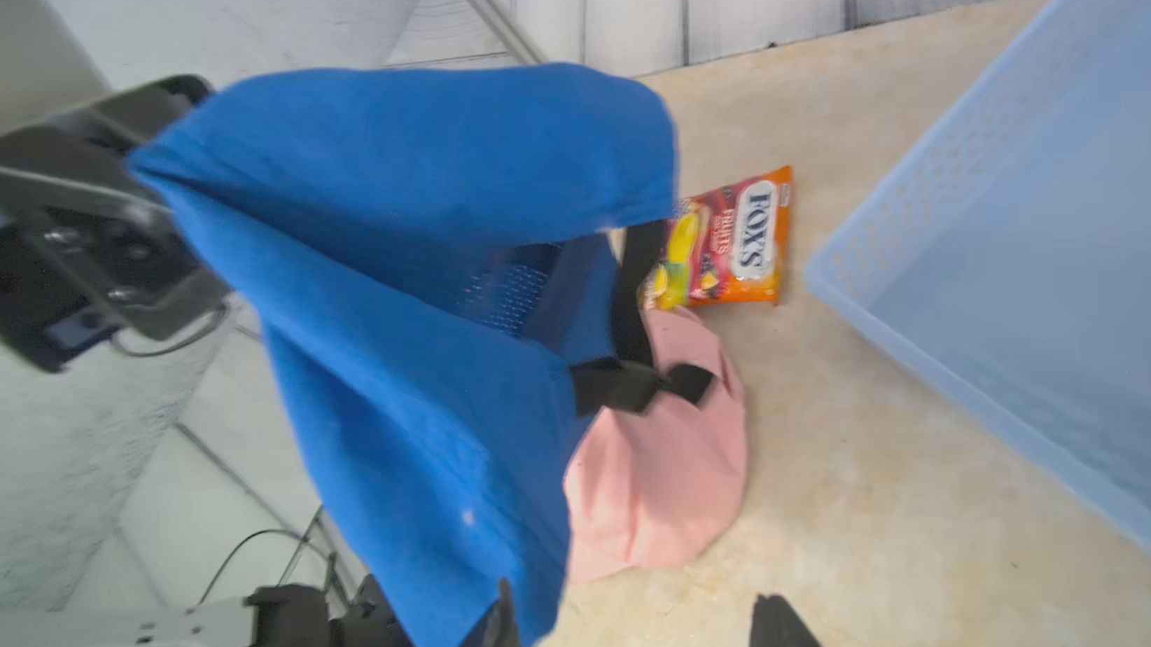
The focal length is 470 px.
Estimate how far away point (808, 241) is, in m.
0.407
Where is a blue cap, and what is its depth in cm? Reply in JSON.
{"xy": [413, 255], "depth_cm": 12.9}
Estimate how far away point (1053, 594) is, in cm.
24.3
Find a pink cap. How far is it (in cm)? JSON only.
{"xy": [654, 486], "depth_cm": 34.0}
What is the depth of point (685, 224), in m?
0.463
